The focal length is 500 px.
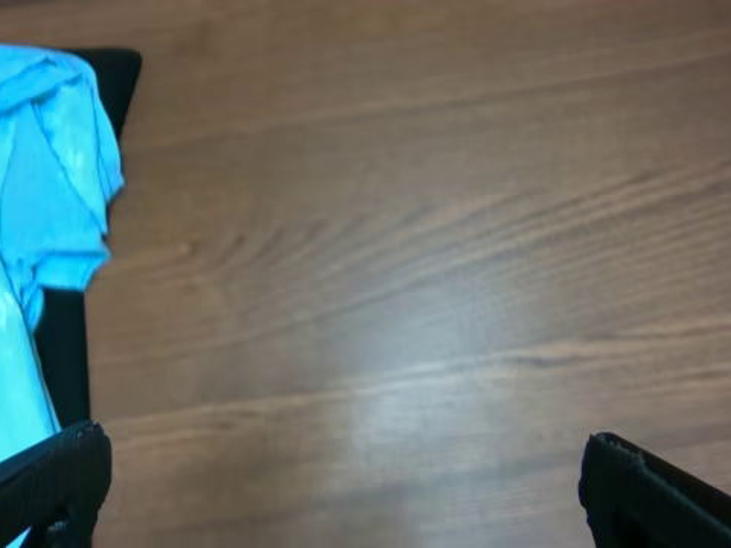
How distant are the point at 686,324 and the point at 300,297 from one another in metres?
0.28

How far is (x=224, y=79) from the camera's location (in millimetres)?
413

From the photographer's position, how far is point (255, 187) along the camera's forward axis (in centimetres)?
38.4

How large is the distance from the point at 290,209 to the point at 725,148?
1.173 feet

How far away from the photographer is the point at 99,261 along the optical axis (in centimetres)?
35.6

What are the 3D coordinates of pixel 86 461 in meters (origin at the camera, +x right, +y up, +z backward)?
(-0.050, -0.034, -0.086)

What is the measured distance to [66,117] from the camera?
373 mm

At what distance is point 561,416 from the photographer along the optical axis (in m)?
0.34

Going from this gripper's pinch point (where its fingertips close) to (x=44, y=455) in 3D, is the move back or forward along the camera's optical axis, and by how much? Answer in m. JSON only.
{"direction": "back", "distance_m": 0.020}

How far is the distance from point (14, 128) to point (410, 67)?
319mm

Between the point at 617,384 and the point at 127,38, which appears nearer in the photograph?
the point at 617,384

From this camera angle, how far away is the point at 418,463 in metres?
0.33

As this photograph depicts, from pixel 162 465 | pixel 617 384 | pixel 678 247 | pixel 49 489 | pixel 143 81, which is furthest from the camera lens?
pixel 143 81

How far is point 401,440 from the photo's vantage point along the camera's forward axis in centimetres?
33.1

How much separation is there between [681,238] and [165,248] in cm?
39.3

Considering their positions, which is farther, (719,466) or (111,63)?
(111,63)

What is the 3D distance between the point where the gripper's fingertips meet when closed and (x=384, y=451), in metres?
0.25

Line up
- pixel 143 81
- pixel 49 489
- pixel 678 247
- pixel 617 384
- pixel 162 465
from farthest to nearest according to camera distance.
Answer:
pixel 143 81 > pixel 678 247 > pixel 617 384 > pixel 162 465 > pixel 49 489

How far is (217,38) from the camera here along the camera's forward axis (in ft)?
1.40

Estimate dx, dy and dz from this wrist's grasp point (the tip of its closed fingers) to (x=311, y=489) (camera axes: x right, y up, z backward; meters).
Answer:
(-0.031, -0.106, -0.225)

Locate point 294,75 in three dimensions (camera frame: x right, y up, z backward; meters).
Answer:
(-0.060, 0.168, -0.417)

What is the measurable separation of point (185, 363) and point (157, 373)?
0.065ft

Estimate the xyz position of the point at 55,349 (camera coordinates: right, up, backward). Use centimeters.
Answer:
(-21.5, -5.2, -33.4)

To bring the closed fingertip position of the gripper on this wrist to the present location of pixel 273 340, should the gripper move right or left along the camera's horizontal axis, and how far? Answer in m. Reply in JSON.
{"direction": "left", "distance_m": 0.061}

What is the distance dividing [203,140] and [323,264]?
0.473 feet

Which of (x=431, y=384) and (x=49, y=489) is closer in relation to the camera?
(x=49, y=489)

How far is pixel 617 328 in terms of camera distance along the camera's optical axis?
36.1cm
